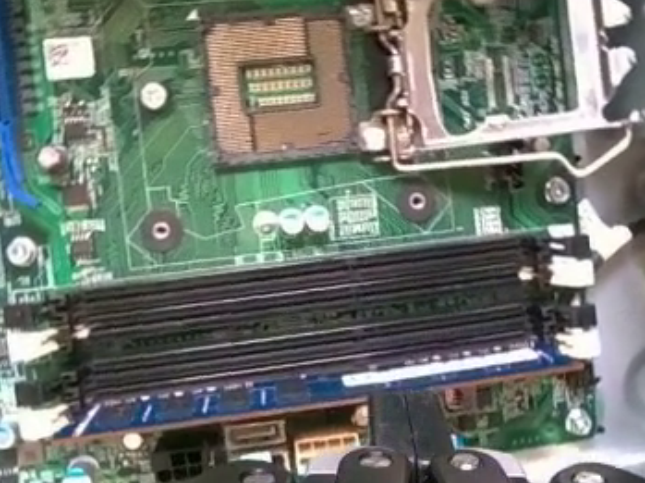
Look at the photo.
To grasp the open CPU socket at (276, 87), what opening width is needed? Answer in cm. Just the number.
3.9
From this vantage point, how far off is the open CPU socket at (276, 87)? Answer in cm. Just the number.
20.9
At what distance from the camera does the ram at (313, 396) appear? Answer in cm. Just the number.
19.2
